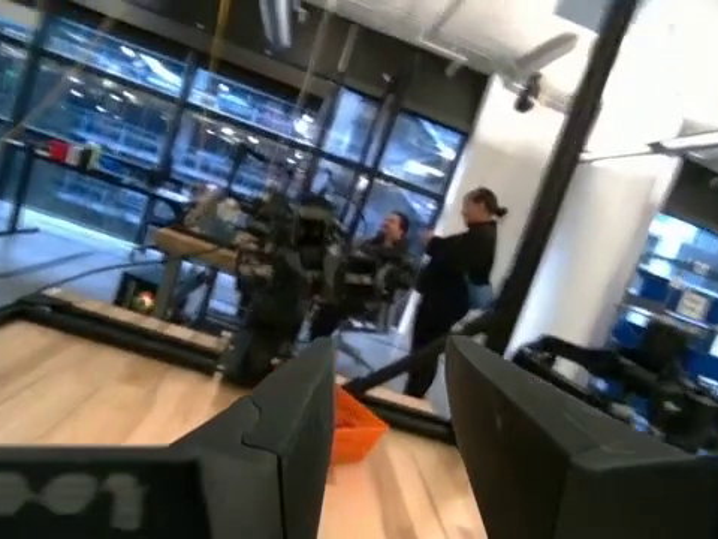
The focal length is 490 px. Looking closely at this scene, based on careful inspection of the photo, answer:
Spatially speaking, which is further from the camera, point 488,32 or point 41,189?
point 41,189

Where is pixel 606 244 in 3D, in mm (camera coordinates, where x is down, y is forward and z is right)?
(-196, 3887, 1974)

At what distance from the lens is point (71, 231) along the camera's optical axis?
4.10m

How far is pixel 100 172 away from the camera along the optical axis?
399.9cm

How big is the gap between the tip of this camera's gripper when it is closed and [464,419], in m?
0.02

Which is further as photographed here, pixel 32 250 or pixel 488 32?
pixel 32 250

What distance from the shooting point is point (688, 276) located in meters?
3.89

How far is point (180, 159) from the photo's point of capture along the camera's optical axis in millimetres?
4073

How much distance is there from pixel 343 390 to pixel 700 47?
2.80m

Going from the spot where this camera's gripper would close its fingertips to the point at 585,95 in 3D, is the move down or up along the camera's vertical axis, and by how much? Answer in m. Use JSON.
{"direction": "up", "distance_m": 0.269}

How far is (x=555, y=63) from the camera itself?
348.4 centimetres

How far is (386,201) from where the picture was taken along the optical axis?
4.21m

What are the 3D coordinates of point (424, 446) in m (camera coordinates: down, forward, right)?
(0.283, 0.772, 0.103)

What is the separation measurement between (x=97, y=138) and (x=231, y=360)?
13.051 ft

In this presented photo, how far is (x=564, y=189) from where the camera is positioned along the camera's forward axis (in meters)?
0.73

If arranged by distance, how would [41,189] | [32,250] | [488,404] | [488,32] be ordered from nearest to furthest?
[488,404] → [488,32] → [32,250] → [41,189]

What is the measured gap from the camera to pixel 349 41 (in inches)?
159.60

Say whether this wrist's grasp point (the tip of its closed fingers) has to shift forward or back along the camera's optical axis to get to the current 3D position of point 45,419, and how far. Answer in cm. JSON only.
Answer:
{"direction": "forward", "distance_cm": 38.9}

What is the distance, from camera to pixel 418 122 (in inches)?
164.27

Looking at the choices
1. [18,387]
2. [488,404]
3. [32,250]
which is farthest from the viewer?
[32,250]

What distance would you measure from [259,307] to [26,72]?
4.42 meters

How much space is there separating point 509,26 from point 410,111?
108.6 centimetres

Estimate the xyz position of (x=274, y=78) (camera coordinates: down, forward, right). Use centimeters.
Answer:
(-159.5, 405.4, -70.9)

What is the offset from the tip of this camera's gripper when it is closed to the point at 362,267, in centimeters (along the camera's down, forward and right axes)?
(-2.3, 54.3, -0.4)

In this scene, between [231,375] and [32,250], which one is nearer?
[231,375]

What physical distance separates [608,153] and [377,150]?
1.78 metres

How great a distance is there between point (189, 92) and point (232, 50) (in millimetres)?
500
